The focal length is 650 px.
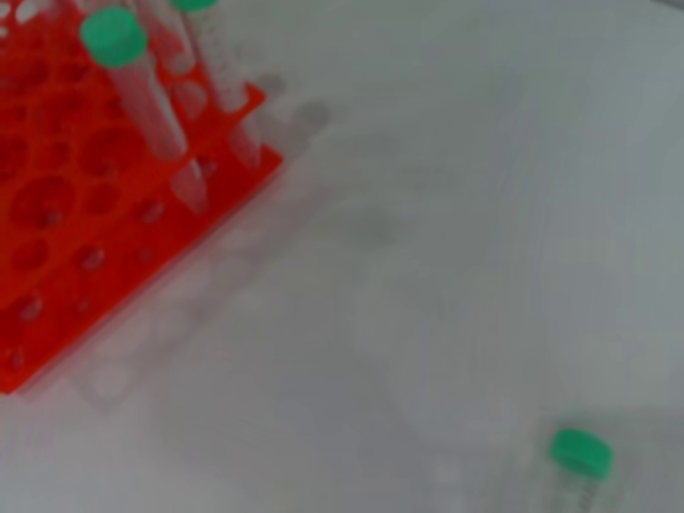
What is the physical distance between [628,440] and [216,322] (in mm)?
191

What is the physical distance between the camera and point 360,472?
273mm

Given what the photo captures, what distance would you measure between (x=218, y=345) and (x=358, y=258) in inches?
3.19

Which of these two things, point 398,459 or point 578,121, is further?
point 578,121

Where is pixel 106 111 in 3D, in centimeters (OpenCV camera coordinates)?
(-12.4, -7.5, 33.4)

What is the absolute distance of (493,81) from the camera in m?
0.385

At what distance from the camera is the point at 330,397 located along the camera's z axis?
0.290m

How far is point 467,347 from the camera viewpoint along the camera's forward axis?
29.9 cm

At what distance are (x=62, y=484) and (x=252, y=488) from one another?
0.082 m

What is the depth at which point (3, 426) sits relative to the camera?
29.3 centimetres

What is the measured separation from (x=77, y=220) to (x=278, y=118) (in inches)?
5.43

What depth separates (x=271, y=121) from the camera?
37.9cm

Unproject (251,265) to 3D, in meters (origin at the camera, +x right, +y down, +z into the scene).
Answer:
(-0.050, 0.004, 0.329)

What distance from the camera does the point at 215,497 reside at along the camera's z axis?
0.891 ft

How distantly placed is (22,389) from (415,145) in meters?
0.233

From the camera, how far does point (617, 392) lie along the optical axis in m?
0.284

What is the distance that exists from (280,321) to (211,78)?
4.60 inches

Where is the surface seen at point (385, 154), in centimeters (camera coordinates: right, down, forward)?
(2.0, -5.8, 36.1)

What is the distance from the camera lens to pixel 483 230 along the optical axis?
0.331 meters
